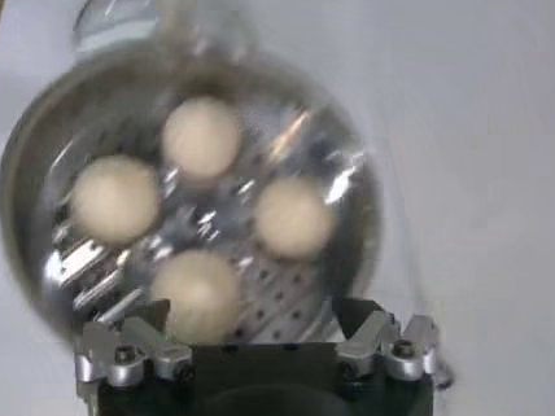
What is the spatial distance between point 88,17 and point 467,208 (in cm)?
64.6

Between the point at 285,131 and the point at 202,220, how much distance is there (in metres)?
0.13

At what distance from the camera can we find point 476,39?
2.585ft

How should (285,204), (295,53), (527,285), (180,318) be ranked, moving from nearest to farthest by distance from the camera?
(180,318) < (285,204) < (527,285) < (295,53)

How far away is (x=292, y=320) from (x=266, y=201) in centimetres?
10.9

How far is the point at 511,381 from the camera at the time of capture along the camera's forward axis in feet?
1.81

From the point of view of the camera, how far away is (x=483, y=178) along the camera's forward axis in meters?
0.67

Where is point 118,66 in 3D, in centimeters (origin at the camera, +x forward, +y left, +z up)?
(37.2, 14.2, 12.6)

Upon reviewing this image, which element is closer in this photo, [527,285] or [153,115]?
[153,115]

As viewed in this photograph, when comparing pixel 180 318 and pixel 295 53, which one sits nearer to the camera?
pixel 180 318

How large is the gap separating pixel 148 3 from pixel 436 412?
721 mm

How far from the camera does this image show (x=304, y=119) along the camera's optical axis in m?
0.43

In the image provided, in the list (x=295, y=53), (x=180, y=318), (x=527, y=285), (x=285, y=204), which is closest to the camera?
(x=180, y=318)

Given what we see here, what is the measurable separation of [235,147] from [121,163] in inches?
4.20

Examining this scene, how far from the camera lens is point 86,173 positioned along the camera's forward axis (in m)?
0.35

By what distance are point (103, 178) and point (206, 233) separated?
102 millimetres

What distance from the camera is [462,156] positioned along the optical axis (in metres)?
0.68

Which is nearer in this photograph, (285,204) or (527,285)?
(285,204)

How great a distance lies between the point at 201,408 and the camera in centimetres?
13.1

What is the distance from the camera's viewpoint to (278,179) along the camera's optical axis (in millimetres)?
412

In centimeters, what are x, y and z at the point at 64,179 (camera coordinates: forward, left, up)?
(37.4, 19.5, 2.6)

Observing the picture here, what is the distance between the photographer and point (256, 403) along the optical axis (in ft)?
0.44

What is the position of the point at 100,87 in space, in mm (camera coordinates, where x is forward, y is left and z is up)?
(374, 160, 109)
